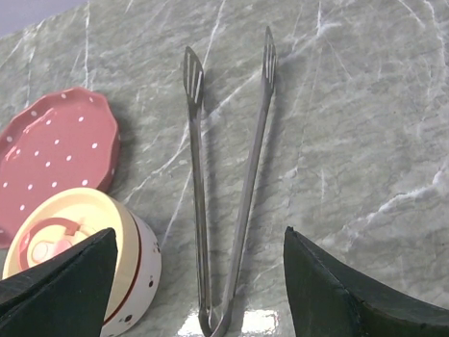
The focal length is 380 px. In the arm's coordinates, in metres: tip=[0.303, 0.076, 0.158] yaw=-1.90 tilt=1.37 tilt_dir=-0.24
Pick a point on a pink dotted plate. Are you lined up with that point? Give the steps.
Pink dotted plate: pixel (57, 146)
Spot straight below the gripper: (288, 306)
Gap right in the image: about -0.245 m
Gap up in the image: about 0.191 m
Image right, in the arm's axes = (cos(yaw), sin(yaw)) = (cos(-1.90), sin(-1.90)) = (-0.323, -0.946)
Image up, in the arm's axes = (-sin(yaw), cos(yaw)) = (0.946, -0.323)
Move = gap right * image right + gap up * image up = -0.245 * (-0.323, -0.946) + 0.191 * (0.946, -0.323) = (0.260, 0.170) m
New position = tip + move = (0.303, 0.076) + (0.260, 0.170) = (0.563, 0.246) m
Length of the move = sqrt(0.260^2 + 0.170^2) = 0.311 m
Lined up (within 0.02 m)? 0.311 >= 0.02, so no
